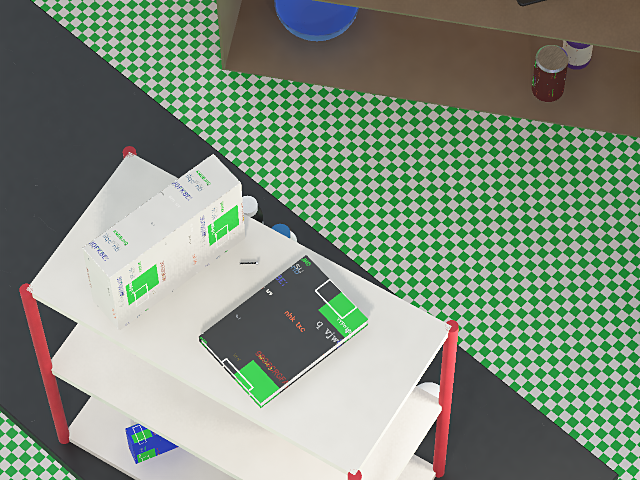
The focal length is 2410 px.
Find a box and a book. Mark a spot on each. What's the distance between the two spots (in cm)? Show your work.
Box: at (165, 241), depth ≈ 300.1 cm
Book: at (283, 331), depth ≈ 307.9 cm
Offset in the image plane ≈ 18.5 cm
Depth offset = 307.9 - 300.1 = 7.8 cm
Straight-line distance = sqrt(offset in the image plane^2 + depth offset^2) = sqrt(18.5^2 + 7.8^2) = 20.1 cm
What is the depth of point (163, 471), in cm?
351.8
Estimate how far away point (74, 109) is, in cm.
382.3
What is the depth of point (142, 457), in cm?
351.3
